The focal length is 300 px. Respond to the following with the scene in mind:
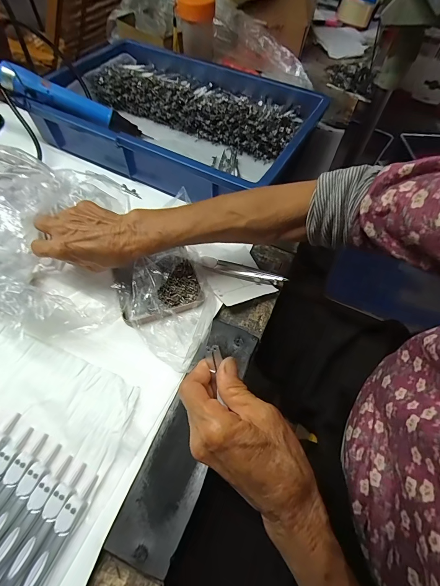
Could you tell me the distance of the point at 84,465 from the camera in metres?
0.259

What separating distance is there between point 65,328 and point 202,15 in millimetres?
688

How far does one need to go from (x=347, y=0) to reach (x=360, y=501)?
1.344 metres

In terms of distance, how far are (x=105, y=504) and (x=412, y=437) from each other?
0.251m

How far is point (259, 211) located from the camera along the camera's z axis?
0.295 metres

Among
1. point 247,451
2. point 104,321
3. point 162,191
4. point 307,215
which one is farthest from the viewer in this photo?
point 162,191

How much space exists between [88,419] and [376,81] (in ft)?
2.864

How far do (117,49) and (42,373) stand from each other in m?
0.657

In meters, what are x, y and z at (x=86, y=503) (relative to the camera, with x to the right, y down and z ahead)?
(-0.109, 0.171, 0.242)

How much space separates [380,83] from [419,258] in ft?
2.172

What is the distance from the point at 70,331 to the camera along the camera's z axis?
320 mm

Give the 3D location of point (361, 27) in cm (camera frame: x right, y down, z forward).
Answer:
(43.8, -82.2, 91.9)

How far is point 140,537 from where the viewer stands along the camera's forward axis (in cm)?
23.0

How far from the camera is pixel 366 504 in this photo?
0.284 m

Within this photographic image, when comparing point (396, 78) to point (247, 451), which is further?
point (396, 78)

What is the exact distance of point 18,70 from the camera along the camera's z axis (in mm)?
446

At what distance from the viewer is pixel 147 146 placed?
0.407 metres

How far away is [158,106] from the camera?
1.785ft

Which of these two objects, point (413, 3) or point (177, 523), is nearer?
point (177, 523)

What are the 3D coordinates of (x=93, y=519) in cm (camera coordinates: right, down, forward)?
(-10.1, 18.1, 23.7)

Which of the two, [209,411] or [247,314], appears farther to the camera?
[247,314]

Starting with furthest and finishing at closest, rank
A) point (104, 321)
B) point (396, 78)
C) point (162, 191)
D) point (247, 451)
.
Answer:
1. point (396, 78)
2. point (162, 191)
3. point (104, 321)
4. point (247, 451)

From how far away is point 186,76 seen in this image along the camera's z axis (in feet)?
1.978
